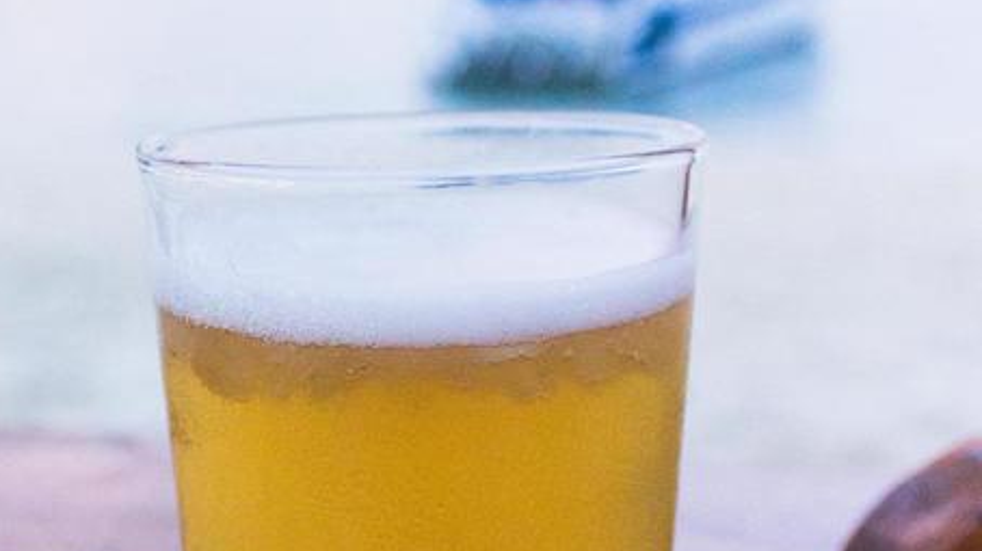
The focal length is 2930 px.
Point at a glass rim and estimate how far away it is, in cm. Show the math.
Location: (440, 169)
Edge pixels: (137, 156), (704, 139)
Apparent span = sqrt((704 - 137)**2 + (156 - 139)**2) = 567 px
Real span ~ 8.1 cm
Distance = focal length * real span / apparent span = 2930 * 8.1 / 567 = 41.9 cm
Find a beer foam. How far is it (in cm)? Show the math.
Location: (425, 277)
Edge pixels: (156, 286), (688, 269)
Apparent span = sqrt((688 - 156)**2 + (286 - 269)**2) = 532 px
Real span ~ 7.0 cm
Distance = focal length * real span / apparent span = 2930 * 7.0 / 532 = 38.6 cm
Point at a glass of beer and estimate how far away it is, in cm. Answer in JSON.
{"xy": [425, 495], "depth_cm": 38.0}
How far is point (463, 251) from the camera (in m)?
0.386
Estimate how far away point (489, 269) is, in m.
0.383
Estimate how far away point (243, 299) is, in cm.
39.1
